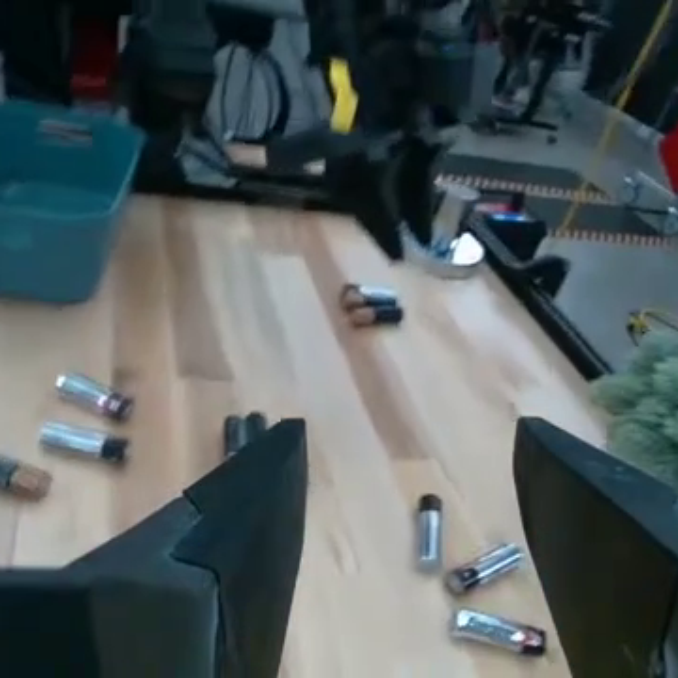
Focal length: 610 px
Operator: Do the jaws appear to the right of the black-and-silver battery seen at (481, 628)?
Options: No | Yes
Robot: No
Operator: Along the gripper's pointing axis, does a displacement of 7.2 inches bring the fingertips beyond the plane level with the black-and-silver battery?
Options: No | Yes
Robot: Yes
